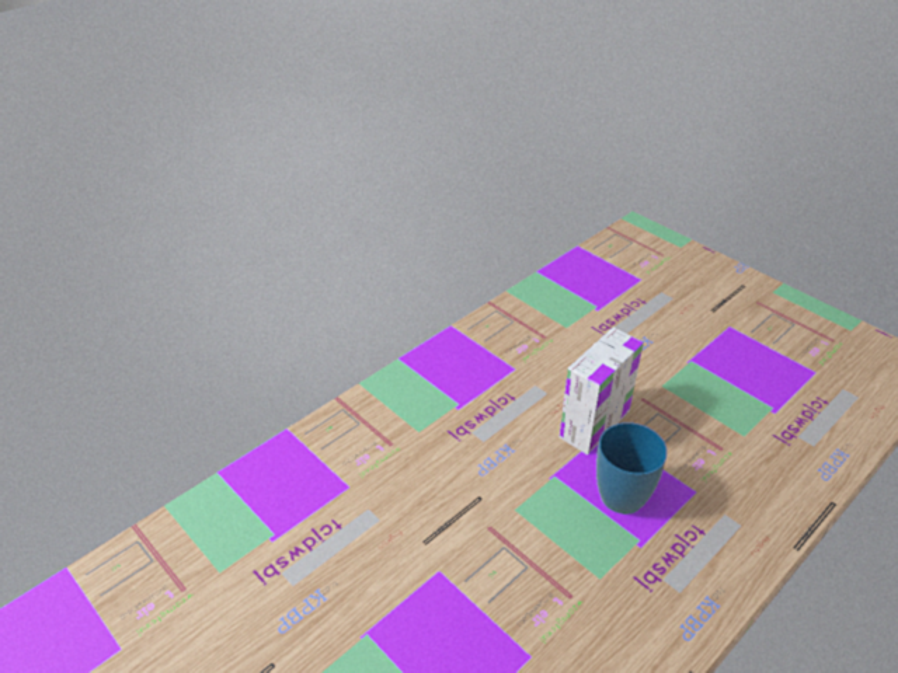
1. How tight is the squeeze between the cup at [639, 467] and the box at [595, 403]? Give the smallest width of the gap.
around 3.1 cm
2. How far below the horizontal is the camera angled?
around 42°
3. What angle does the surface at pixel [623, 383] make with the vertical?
around 0°
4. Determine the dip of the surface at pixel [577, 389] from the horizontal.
around 90°
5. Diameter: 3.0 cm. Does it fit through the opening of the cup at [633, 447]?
yes
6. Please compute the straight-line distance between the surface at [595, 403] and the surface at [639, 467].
around 8.6 cm
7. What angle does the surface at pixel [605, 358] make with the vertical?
around 90°
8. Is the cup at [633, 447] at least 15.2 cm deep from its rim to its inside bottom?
no
